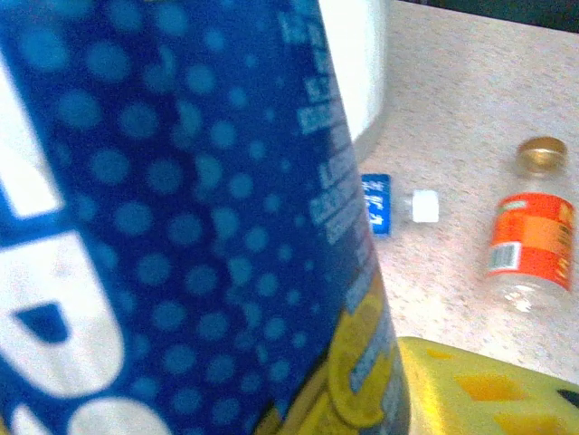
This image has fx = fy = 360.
In the real scene, the spot at (x=422, y=76) and the spot at (x=370, y=94) are separated by 16.1 cm, point to point.
Between the spot at (x=422, y=76) and the spot at (x=509, y=292), the greater distance from the camera belongs to the spot at (x=422, y=76).
Comparing the spot at (x=551, y=279) and the spot at (x=451, y=107), the smaller distance from the camera belongs to the spot at (x=551, y=279).
In this image, the depth of the spot at (x=370, y=94) is roughly 34.0 cm.
